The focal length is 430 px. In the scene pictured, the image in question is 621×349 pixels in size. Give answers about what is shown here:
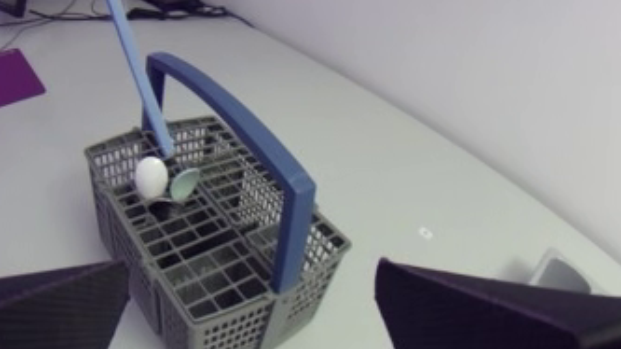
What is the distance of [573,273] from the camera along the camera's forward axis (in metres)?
0.465

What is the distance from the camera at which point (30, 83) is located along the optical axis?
0.635 m

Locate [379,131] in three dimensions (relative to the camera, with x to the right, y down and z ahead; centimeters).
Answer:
(12.3, -7.5, 74.1)

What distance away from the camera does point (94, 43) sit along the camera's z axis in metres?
0.807

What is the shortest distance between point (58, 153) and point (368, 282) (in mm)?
443

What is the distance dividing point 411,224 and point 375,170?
0.381ft

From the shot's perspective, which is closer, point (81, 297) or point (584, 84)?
point (81, 297)

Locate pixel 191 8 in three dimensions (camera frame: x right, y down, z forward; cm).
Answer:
(-31.5, -45.0, 105.2)

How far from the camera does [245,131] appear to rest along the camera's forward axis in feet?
0.856

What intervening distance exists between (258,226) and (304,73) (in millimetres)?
584

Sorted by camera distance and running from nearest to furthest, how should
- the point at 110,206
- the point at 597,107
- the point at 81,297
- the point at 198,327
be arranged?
1. the point at 81,297
2. the point at 198,327
3. the point at 110,206
4. the point at 597,107

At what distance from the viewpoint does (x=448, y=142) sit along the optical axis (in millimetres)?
765

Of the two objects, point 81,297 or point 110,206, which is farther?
point 110,206

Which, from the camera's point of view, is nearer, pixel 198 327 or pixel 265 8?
pixel 198 327

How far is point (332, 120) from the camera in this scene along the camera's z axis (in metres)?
0.738

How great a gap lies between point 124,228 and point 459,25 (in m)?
0.643

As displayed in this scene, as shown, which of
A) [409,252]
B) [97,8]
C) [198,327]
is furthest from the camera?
[97,8]

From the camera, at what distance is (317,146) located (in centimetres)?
66.1

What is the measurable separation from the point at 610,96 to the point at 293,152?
526mm

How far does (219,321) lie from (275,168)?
10.7cm

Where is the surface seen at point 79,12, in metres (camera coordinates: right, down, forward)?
(-0.606, -0.435, 0.948)

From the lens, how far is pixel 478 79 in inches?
27.74

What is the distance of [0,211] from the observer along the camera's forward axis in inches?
16.12
